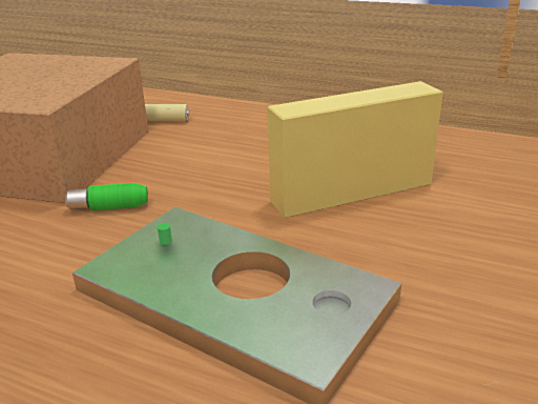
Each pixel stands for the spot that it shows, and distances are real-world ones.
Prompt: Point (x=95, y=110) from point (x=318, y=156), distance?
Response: about 15.2 centimeters

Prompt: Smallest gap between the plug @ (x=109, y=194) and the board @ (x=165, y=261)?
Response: about 2.5 centimeters

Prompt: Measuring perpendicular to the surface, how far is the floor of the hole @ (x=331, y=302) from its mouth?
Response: about 0.3 centimeters

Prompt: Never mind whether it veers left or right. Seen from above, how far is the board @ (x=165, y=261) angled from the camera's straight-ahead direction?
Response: about 56 degrees

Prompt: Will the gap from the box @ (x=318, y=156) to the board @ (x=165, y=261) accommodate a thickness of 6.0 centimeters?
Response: no

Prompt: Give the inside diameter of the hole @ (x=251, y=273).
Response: about 3.6 centimeters

